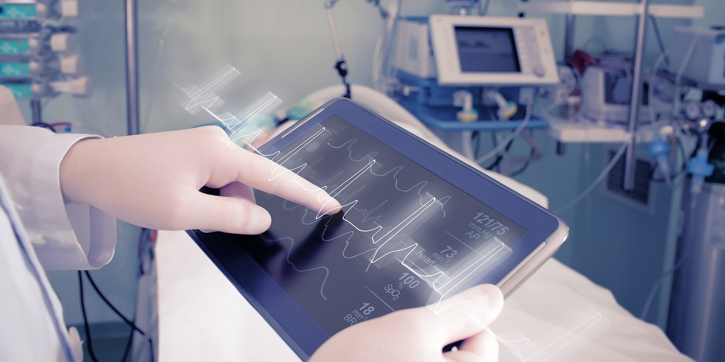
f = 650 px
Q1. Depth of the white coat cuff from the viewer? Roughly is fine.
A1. Around 564 millimetres

